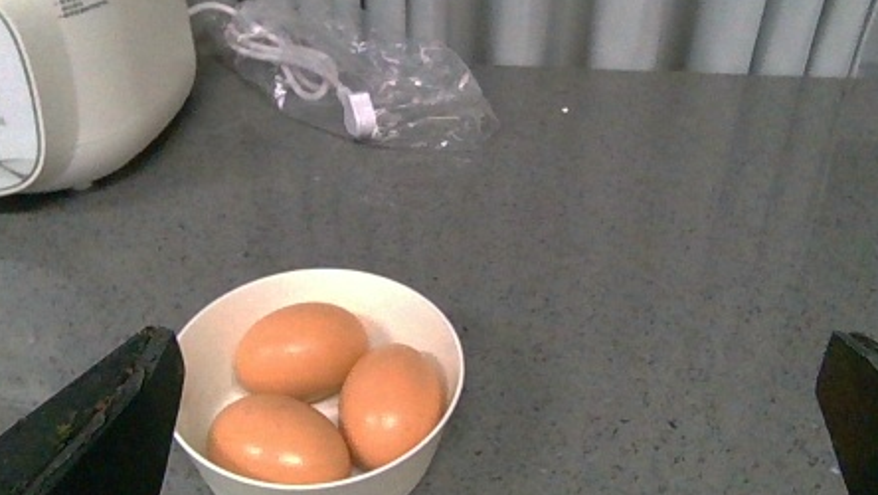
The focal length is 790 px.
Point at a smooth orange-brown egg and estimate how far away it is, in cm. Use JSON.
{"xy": [269, 438], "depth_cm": 28.4}
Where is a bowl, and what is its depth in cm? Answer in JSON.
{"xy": [396, 313], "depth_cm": 35.2}
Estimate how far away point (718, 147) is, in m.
0.576
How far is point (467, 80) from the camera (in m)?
0.578
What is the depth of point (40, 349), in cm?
38.0
